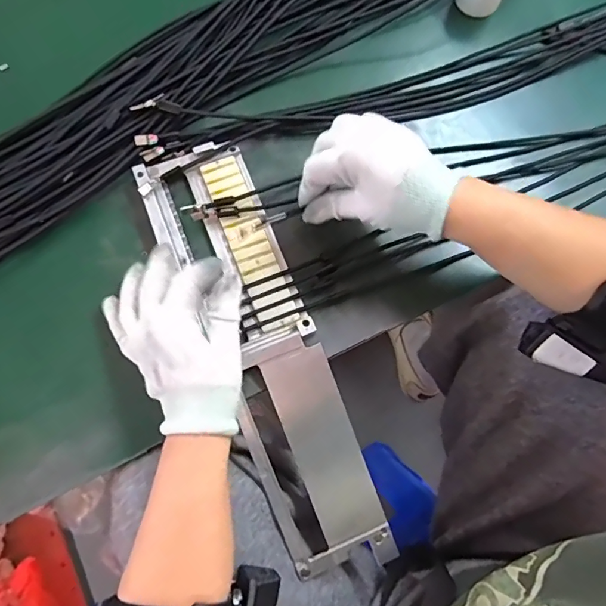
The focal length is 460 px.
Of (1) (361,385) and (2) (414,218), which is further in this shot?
(1) (361,385)

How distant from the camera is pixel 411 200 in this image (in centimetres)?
33.3

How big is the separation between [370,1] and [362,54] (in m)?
0.05

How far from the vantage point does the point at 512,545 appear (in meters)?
0.44

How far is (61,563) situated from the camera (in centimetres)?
64.4

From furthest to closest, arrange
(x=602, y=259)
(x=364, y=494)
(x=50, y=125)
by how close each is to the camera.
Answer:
1. (x=364, y=494)
2. (x=50, y=125)
3. (x=602, y=259)

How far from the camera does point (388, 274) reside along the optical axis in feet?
1.37

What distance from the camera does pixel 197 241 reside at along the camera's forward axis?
420mm

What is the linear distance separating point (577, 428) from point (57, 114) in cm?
55.8

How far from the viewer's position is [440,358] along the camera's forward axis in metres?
0.50

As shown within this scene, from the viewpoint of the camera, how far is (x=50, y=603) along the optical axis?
604 millimetres

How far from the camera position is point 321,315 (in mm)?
406

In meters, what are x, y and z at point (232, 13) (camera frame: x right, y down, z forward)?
(-0.070, -0.291, 0.460)

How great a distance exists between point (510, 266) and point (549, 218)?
4.3 cm

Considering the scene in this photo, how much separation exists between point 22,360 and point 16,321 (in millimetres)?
34

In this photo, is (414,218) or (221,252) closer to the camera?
(414,218)

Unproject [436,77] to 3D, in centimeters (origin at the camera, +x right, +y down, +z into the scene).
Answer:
(13.9, -23.4, 47.6)

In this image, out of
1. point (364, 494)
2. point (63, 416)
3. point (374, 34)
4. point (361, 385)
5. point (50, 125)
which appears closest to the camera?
point (63, 416)

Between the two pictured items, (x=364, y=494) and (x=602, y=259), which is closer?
(x=602, y=259)

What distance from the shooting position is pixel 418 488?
0.78 metres

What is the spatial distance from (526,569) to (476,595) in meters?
0.05

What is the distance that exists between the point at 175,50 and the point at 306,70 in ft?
0.44

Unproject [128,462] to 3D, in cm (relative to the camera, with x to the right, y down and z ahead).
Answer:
(-14.3, 13.0, 37.4)
